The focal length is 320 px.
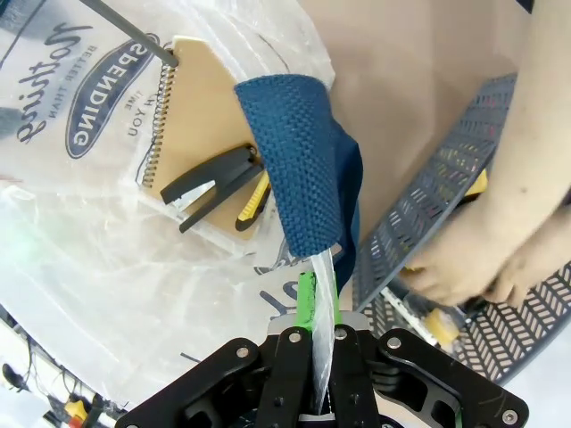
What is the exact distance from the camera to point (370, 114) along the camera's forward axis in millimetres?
320

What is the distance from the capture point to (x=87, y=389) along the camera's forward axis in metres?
0.489

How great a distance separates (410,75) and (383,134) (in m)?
0.072

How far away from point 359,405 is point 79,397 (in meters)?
0.688

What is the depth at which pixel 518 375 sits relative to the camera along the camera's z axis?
1.326 feet

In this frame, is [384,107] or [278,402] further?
[384,107]

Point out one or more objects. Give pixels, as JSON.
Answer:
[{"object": "navy strap", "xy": [303, 160]}]

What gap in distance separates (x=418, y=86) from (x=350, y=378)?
0.315m

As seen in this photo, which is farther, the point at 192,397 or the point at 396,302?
the point at 396,302

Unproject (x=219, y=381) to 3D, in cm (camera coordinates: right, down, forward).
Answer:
(-2.1, 4.7, 8.5)

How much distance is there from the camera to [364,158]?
33.3 centimetres

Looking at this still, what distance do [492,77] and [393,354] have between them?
1.134ft

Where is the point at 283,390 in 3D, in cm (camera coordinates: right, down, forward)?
(-0.2, 4.6, 7.9)

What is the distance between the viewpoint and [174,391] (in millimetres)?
79

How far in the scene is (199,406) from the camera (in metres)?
0.079

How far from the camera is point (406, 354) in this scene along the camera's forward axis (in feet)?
0.298

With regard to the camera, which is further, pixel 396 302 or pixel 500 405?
pixel 396 302

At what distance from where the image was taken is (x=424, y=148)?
0.324 meters
